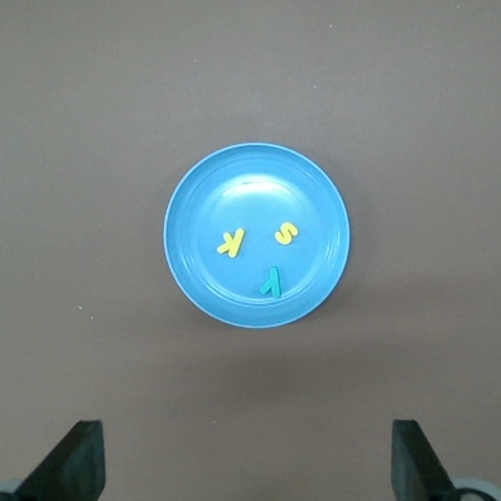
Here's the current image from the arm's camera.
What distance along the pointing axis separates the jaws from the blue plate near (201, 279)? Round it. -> 15 inches.
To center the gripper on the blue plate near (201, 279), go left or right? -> Left.
